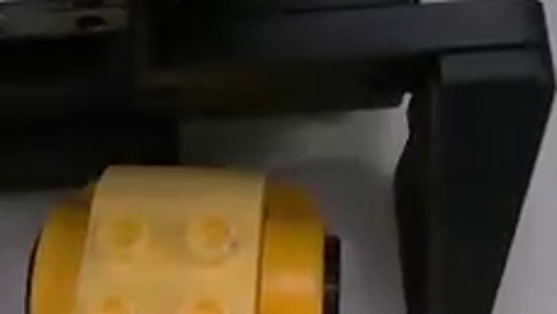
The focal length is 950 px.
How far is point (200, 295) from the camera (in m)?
0.17
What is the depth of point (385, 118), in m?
0.23
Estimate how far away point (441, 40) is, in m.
0.16
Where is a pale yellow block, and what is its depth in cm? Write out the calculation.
Position in the image: (169, 264)
Edges: (82, 266), (256, 276)
Span in pixels = √((256 − 82)² + (276 − 266)²) = 174 px
Physical span ≈ 3.2 cm
Distance = focal length × physical span ÷ span in pixels = 950 × 3.2 ÷ 174 = 17.5 cm
